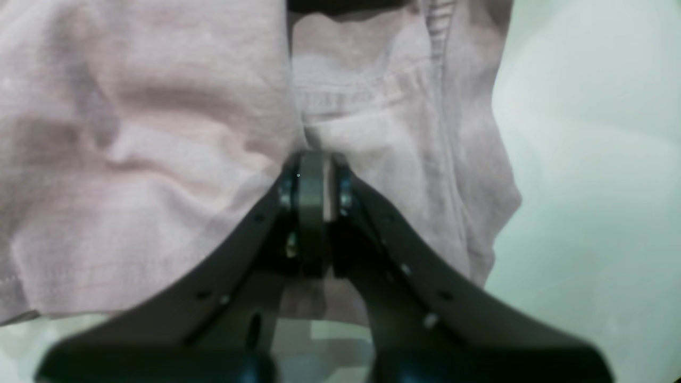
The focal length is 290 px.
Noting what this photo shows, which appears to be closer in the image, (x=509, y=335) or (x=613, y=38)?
(x=509, y=335)

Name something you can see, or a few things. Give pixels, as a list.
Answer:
- T-shirt (132, 133)

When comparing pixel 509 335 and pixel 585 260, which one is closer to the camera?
pixel 509 335

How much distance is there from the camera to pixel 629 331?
13.8cm

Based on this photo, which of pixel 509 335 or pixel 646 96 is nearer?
pixel 509 335

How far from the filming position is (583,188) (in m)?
0.126

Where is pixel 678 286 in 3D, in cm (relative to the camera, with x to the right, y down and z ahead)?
(16.3, 4.6, 13.7)

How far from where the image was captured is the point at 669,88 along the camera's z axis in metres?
0.123

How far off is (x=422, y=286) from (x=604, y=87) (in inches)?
5.05

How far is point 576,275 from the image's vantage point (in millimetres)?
131

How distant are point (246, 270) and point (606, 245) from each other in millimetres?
156

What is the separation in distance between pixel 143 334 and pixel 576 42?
17.0 cm

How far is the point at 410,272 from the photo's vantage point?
6.4cm

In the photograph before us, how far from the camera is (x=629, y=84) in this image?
0.121 meters

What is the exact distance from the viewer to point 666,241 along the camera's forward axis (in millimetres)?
133

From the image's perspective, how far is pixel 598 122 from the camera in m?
0.123

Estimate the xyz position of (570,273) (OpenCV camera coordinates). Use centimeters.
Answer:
(10.4, 3.7, 13.0)
